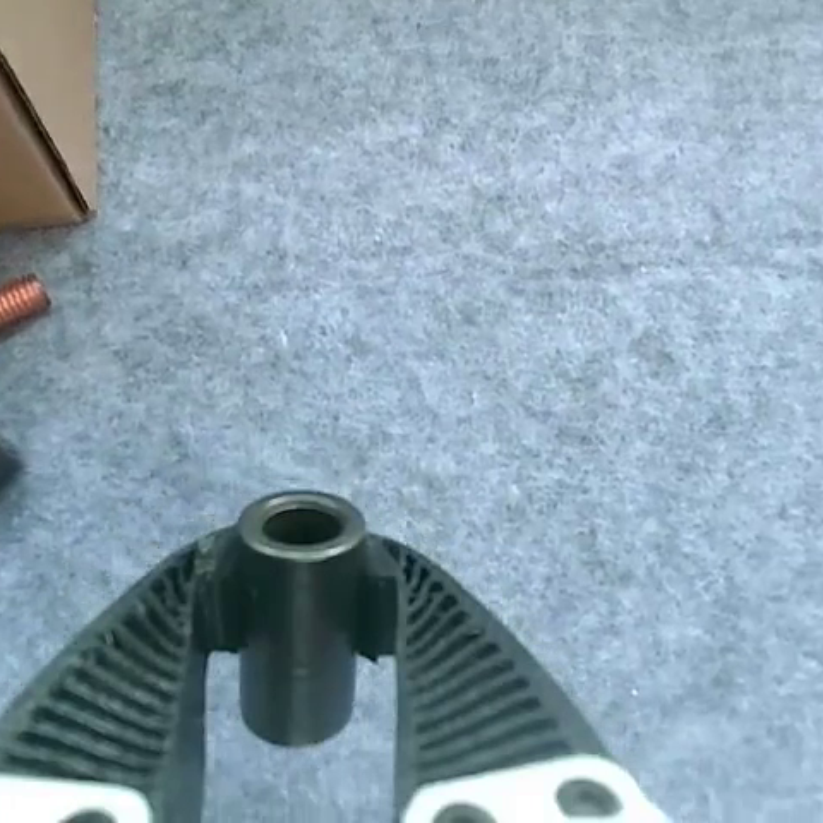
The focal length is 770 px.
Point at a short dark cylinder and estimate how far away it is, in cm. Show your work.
Pixel: (300, 547)
Endpoints: (300, 492), (300, 744)
Apparent size = 744 − 492 = 252 px
True size ≈ 3.8 cm
Depth = focal length × true size / apparent size = 770 × 3.8 / 252 = 11.6 cm
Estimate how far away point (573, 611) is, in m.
0.17
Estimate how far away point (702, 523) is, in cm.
17.0
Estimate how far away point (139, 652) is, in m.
0.09
